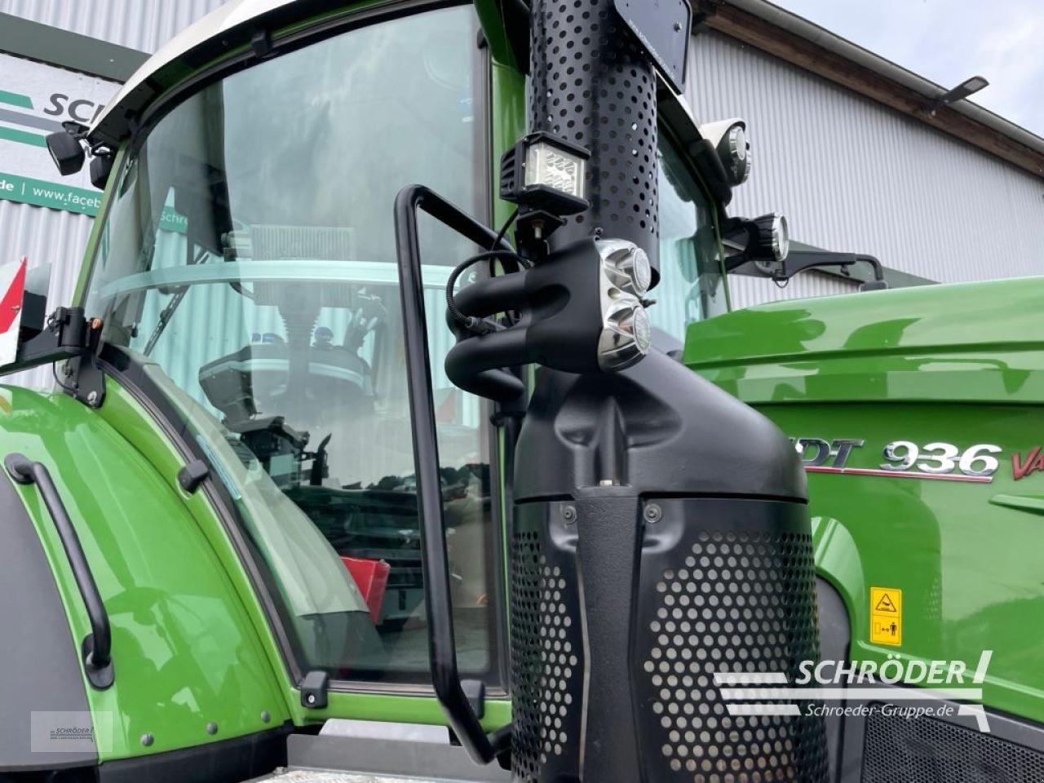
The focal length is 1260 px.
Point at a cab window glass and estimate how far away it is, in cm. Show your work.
Position in the image: (319, 325)
Opposite edges: (282, 59), (360, 674)
Span in the image = sqrt((360 - 282)**2 + (674 - 59)**2) = 620 px
Actual span ~ 139.2 cm
Depth = focal length * actual span / span in the image = 1260 * 139.2 / 620 = 282.9 cm
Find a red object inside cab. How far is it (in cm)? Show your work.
Position in the image: (369, 581)
Opposite edges: (361, 558), (379, 622)
Span in the image = sqrt((379 - 361)**2 + (622 - 558)**2) = 66 px
Actual span ~ 14.3 cm
Depth = focal length * actual span / span in the image = 1260 * 14.3 / 66 = 273.0 cm
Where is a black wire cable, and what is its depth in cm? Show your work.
Position in the image: (474, 260)
Opposite edges: (458, 323), (517, 207)
Span in the image = sqrt((517 - 458)**2 + (323 - 207)**2) = 130 px
Actual span ~ 22.5 cm
Depth = focal length * actual span / span in the image = 1260 * 22.5 / 130 = 218.1 cm
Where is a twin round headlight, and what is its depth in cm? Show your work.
Position in the image: (623, 304)
Opposite edges: (622, 369), (623, 241)
Span in the image = sqrt((623 - 622)**2 + (369 - 241)**2) = 128 px
Actual span ~ 20.3 cm
Depth = focal length * actual span / span in the image = 1260 * 20.3 / 128 = 199.8 cm
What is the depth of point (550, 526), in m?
2.048
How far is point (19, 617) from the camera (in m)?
2.460
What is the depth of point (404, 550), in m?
2.677
